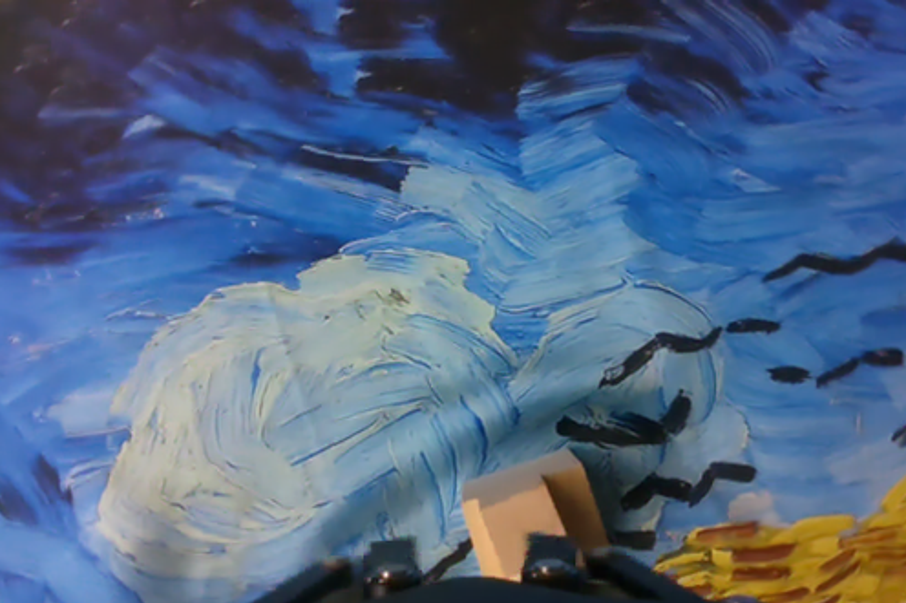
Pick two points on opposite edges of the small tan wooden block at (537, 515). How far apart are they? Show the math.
True size ≈ 5.8 cm
Opposite edges: (472, 538), (593, 497)
Apparent size = √((593 - 472)² + (538 - 497)²) = 128 px
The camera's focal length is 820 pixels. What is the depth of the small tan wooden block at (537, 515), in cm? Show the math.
Distance from the camera = focal length × true size / apparent size = 820 × 5.8 / 128 = 37.2 cm
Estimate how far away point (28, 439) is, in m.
0.42
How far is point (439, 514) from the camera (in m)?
0.42
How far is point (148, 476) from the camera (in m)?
0.42
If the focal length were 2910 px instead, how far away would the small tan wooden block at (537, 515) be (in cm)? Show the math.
Distance from the camera = focal length × true size / apparent size = 2910 × 5.8 / 128 = 131.9 cm
